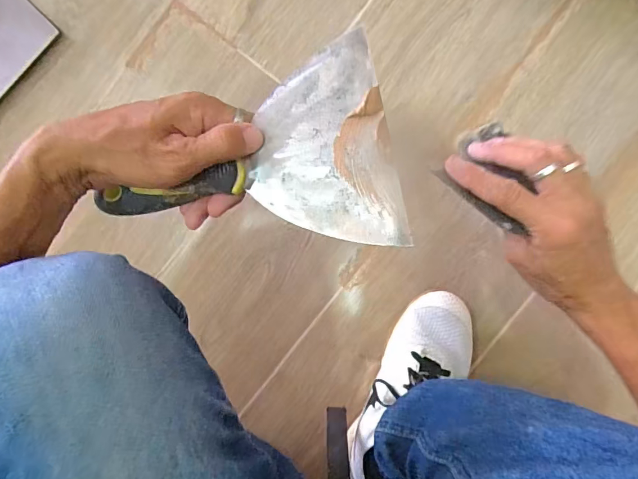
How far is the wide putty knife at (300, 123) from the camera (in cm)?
26.8
